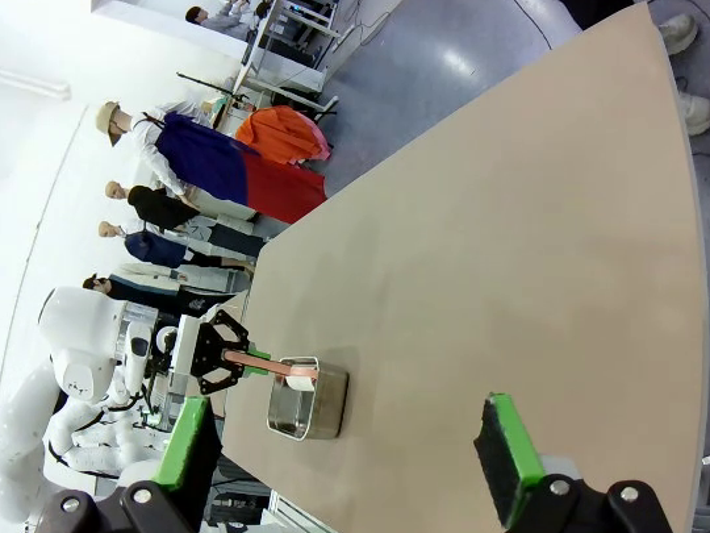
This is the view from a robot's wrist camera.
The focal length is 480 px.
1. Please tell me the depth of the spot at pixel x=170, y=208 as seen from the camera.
The camera sees the spot at pixel x=170, y=208 at a depth of 368 cm.
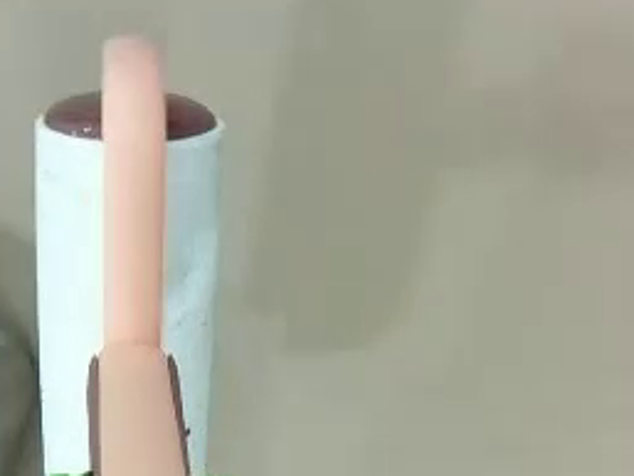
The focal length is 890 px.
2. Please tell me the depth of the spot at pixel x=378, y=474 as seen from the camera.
The camera sees the spot at pixel x=378, y=474 at a depth of 32 cm.
